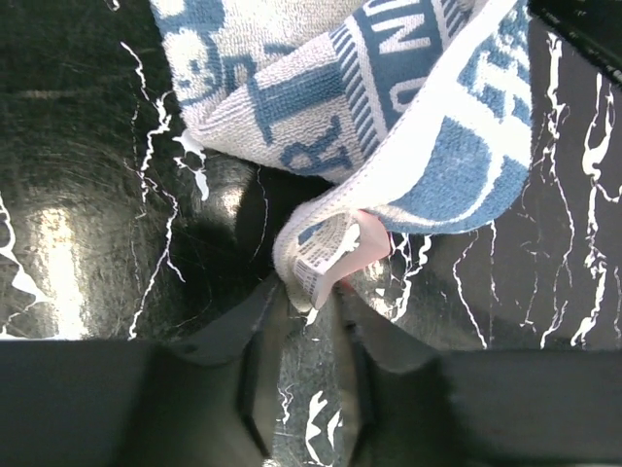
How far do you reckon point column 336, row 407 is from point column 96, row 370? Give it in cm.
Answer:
16
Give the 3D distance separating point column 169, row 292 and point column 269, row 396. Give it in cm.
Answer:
7
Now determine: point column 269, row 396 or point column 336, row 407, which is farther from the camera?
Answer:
point column 336, row 407
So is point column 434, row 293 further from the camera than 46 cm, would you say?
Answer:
no
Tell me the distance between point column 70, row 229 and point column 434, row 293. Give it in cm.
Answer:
16
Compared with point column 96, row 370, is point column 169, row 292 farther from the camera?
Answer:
yes
